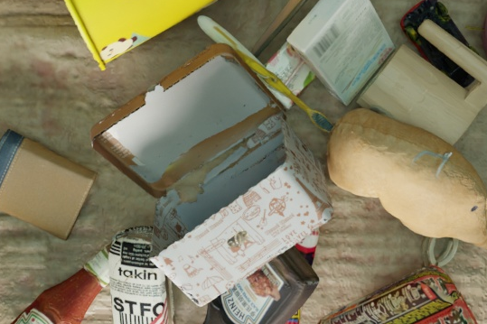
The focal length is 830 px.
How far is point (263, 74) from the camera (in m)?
0.85
